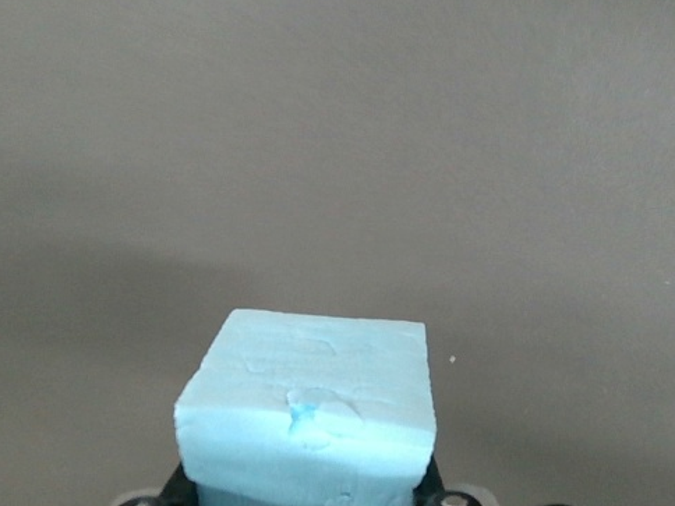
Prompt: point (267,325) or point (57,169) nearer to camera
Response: Between point (267,325) and point (57,169), the one closer to the camera is point (267,325).

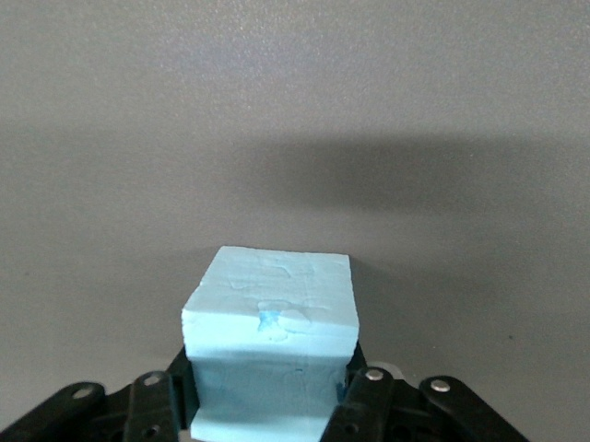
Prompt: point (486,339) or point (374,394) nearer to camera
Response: Between point (486,339) and point (374,394), the one closer to the camera is point (374,394).

